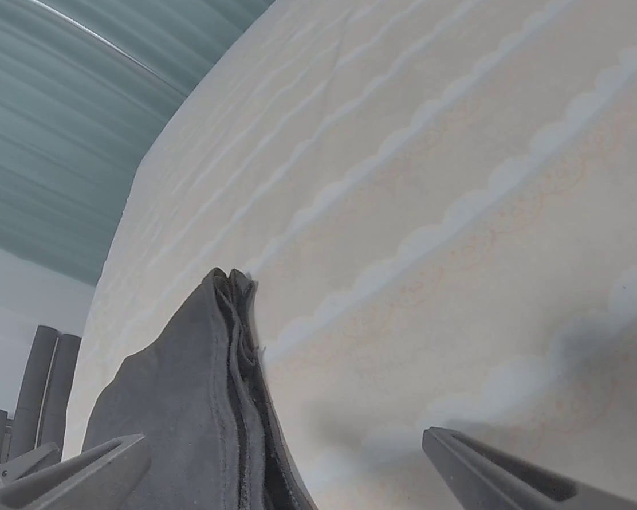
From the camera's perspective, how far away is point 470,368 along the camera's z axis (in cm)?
10.6

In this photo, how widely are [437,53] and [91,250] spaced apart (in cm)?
231.8

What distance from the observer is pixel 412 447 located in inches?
4.04

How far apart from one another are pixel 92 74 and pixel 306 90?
150.1 centimetres

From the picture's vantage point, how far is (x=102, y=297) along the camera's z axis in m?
0.59

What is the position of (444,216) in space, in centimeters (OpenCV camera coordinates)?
(6.3, -2.0, 14.5)

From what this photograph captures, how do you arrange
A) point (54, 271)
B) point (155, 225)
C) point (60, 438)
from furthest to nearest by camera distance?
1. point (54, 271)
2. point (60, 438)
3. point (155, 225)

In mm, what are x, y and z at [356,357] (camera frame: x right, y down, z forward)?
(19, 49, 139)

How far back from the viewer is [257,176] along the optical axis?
29.2 cm

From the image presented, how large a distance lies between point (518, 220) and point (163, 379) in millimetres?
244

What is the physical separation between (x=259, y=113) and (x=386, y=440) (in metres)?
0.39

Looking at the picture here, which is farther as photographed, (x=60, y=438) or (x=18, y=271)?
(x=18, y=271)

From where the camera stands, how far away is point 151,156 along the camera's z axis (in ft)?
3.43

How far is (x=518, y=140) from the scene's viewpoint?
13.5 cm

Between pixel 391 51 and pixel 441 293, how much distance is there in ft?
0.74

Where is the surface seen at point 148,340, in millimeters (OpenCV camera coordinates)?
(-195, 96, 298)

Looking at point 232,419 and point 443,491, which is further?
point 232,419

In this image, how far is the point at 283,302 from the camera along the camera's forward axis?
0.621 ft

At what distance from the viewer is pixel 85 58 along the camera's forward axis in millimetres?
1028

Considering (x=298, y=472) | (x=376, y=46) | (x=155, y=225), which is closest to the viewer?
(x=298, y=472)

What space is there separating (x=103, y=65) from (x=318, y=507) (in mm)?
1756

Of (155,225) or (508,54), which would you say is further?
(155,225)

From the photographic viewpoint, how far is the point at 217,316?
0.616 feet
